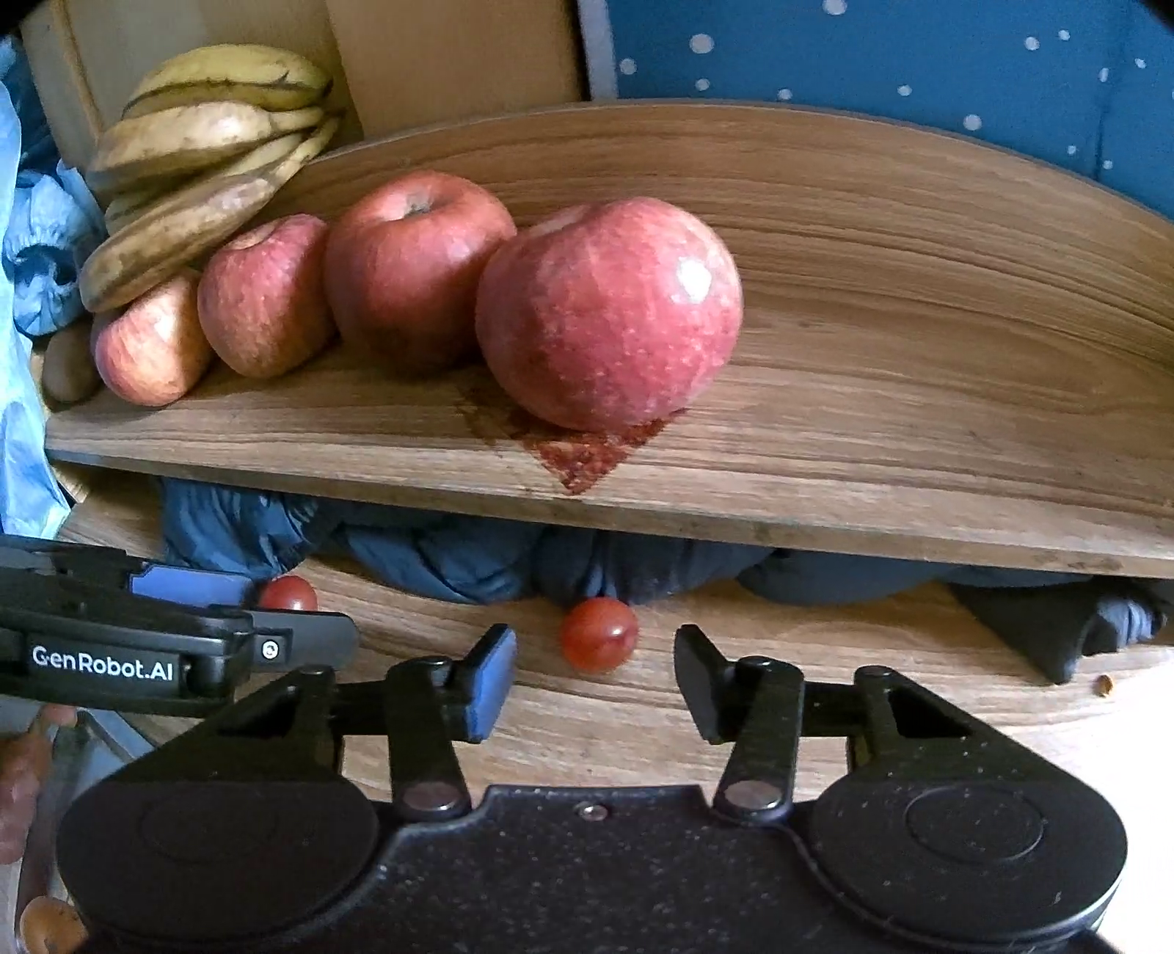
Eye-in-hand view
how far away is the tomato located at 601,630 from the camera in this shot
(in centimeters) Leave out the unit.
16.6
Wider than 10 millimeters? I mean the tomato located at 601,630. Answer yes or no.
Yes.
